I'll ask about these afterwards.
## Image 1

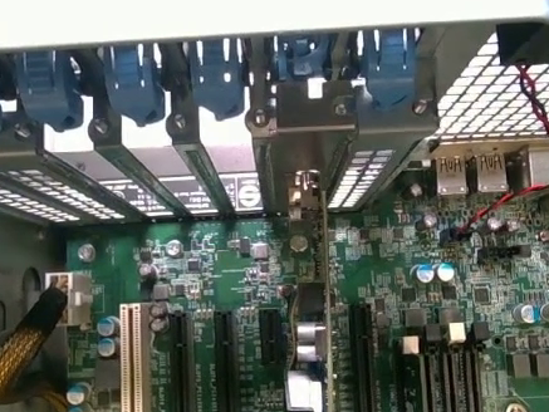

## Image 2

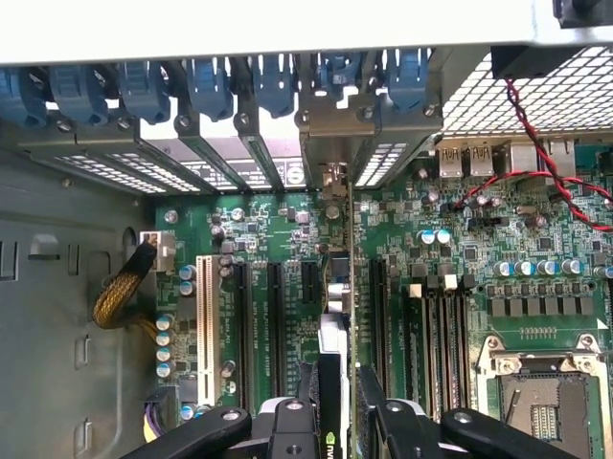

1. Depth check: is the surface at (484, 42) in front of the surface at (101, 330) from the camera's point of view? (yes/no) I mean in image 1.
yes
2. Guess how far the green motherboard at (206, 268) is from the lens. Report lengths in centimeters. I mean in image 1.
22.9
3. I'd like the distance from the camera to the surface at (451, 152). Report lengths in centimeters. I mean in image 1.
21.3
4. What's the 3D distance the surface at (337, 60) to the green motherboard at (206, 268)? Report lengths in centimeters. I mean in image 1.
13.0
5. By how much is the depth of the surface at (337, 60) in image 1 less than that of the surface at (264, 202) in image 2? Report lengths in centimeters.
10.7
